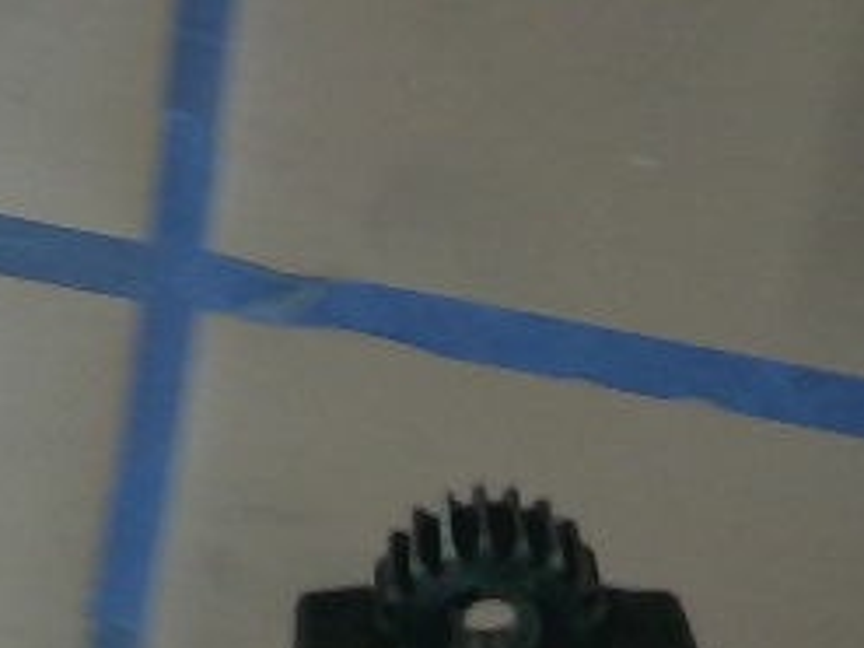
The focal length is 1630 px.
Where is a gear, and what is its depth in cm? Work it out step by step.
Location: (487, 590)
Edges: (379, 619), (603, 619)
Size in the image = 603 - 379 = 224 px
Real size ≈ 2.0 cm
Depth = focal length × real size / size in the image = 1630 × 2.0 / 224 = 14.6 cm
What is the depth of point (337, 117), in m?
0.26
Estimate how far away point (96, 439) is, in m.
0.27
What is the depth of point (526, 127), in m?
0.26
